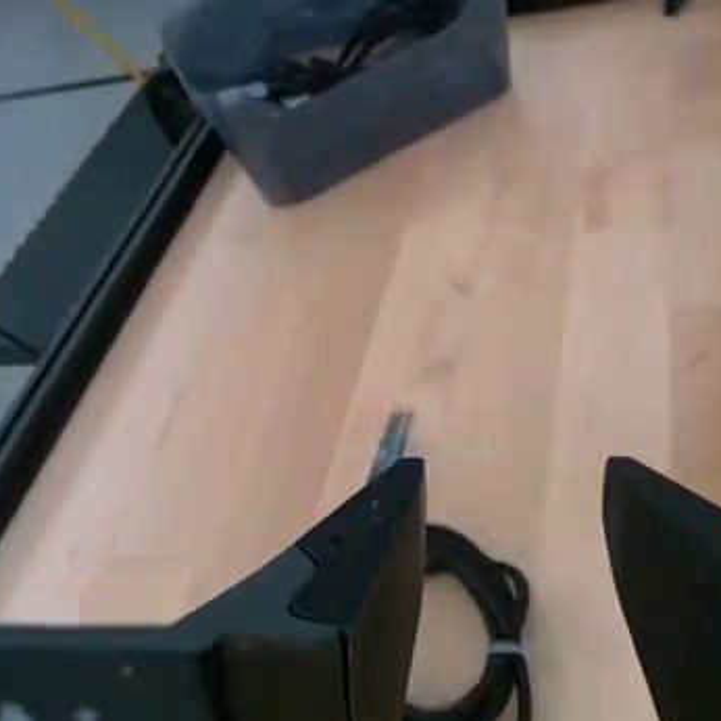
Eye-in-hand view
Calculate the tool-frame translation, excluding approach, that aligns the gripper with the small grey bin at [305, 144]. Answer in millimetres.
96 mm left; 51 mm up

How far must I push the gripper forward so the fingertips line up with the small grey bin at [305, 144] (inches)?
12.4 in

